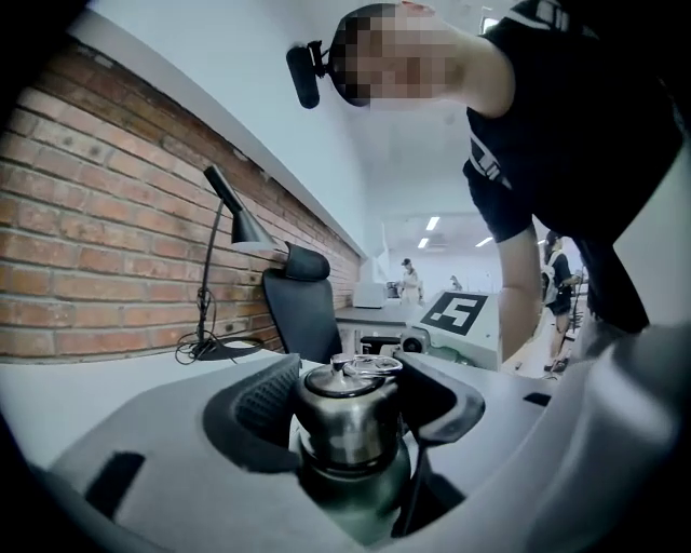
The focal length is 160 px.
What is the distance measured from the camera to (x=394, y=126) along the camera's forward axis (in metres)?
1.745

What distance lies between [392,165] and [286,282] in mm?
2918

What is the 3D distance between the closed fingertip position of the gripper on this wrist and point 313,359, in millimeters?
662

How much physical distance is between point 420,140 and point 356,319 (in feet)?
8.908

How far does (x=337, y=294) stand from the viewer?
1.500 m

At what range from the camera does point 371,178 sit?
2.570 meters

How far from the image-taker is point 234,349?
356mm

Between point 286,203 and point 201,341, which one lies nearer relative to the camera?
point 201,341

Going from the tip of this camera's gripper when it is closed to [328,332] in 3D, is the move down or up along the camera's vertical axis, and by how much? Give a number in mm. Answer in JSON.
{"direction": "down", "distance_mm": 259}

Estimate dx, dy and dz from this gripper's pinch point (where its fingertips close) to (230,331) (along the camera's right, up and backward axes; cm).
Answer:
(-41.5, -14.7, -37.7)

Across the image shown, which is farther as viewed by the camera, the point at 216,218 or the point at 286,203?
the point at 286,203

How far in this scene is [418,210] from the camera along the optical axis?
235.5 cm

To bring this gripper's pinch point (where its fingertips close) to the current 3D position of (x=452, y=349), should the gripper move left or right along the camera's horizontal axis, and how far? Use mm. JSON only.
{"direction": "right", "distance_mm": 82}

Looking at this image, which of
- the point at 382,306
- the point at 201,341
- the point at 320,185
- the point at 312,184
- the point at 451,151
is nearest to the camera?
the point at 201,341

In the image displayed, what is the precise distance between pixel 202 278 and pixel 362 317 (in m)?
0.915

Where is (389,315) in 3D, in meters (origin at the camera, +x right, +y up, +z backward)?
(0.301, -0.286, -1.082)

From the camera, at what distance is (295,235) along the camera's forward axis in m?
0.892

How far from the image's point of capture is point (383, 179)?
2523 millimetres

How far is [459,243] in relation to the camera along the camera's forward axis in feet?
11.698

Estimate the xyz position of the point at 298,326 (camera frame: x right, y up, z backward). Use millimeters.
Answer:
(-198, -219, -649)

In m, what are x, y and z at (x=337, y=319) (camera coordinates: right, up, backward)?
(-0.053, -0.285, -1.012)

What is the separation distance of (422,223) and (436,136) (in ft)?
6.084

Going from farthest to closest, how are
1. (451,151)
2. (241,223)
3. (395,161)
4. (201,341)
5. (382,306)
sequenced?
(395,161), (451,151), (382,306), (241,223), (201,341)

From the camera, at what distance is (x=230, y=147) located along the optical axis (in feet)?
1.438

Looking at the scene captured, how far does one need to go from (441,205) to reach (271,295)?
2756 millimetres

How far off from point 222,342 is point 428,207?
2.860 m

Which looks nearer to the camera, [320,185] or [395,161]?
[320,185]
